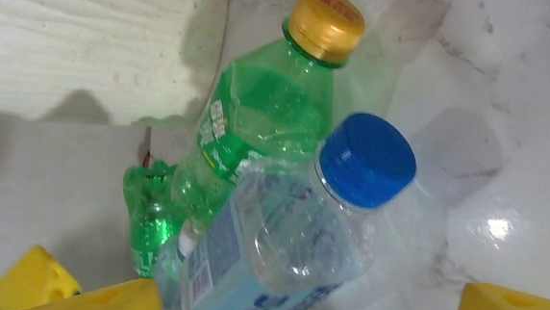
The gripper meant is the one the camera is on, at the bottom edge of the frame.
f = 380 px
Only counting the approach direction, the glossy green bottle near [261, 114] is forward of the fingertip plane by 3.5 in.
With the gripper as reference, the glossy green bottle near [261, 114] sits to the left.
